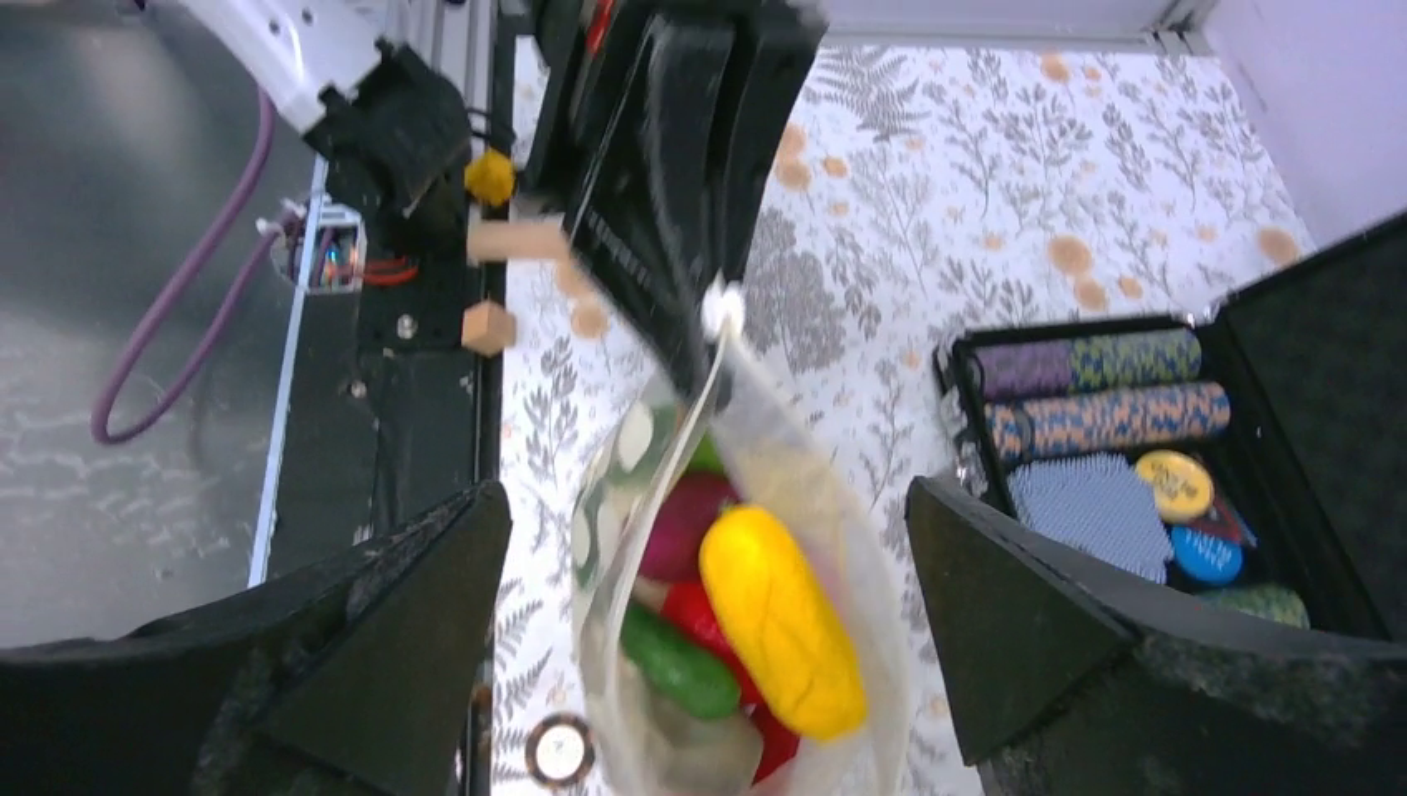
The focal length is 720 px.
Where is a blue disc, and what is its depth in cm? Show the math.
Pixel: (1208, 556)
Edges: (1173, 547), (1240, 571)
Apparent size = √((1240 - 1173)² + (571 - 547)²) = 71 px
Physical size ≈ 4.8 cm
Distance from the camera = focal length × physical size / apparent size = 720 × 4.8 / 71 = 48.7 cm
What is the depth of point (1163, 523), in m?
0.498
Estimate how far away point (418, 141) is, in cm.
42.6
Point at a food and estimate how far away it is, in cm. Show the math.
Pixel: (769, 601)
Edges: (720, 516), (842, 735)
Apparent size = √((842 - 720)² + (735 - 516)²) = 251 px
Physical size ≈ 10.5 cm
Distance from the camera = focal length × physical size / apparent size = 720 × 10.5 / 251 = 30.1 cm
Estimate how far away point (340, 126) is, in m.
0.399
